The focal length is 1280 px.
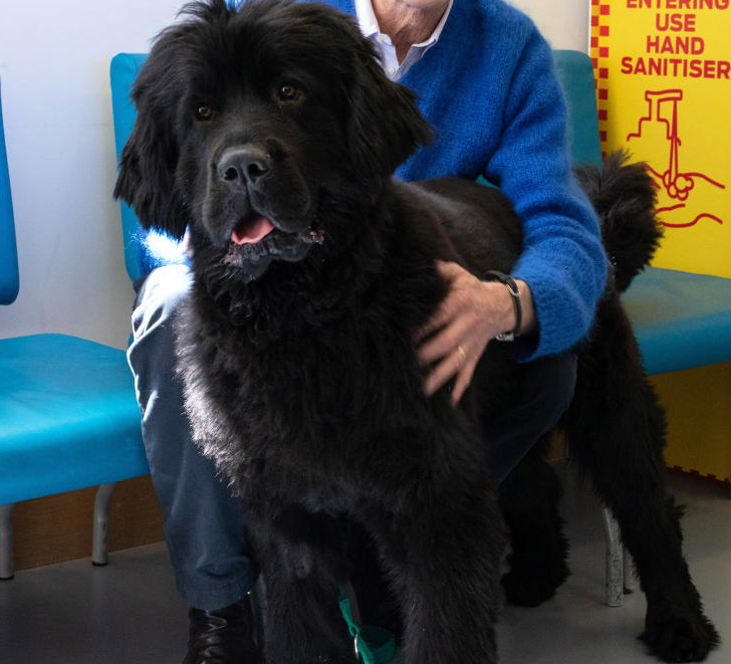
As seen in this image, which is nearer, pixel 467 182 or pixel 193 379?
pixel 193 379

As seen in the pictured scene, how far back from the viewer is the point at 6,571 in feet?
8.53

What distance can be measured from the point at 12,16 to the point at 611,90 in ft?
4.98

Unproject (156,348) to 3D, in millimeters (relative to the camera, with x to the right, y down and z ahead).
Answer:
(-297, 24, 1838)

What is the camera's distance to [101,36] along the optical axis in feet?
8.42

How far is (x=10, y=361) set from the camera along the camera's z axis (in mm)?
2100

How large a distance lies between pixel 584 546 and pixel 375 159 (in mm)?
1554

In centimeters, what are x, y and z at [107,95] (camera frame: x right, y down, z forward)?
(-53, -48, 260)

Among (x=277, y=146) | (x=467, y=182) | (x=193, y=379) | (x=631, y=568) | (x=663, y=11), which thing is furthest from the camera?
(x=663, y=11)

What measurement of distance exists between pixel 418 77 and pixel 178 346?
0.62 meters

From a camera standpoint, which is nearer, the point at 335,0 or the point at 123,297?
the point at 335,0

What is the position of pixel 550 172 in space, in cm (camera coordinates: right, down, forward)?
(29, -25, 198)

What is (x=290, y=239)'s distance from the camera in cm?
144

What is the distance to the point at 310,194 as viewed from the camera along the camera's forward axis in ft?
4.73

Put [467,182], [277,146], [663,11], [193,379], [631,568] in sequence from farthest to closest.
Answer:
[663,11]
[631,568]
[467,182]
[193,379]
[277,146]

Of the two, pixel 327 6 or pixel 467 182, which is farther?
pixel 467 182

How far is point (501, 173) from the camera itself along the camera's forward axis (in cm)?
204

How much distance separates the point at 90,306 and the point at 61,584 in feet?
1.84

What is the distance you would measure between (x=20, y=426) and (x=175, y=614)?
815 millimetres

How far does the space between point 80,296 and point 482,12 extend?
3.51 feet

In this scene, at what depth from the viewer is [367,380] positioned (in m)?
1.55

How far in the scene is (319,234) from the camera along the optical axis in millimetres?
1488

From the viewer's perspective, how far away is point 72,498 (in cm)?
268
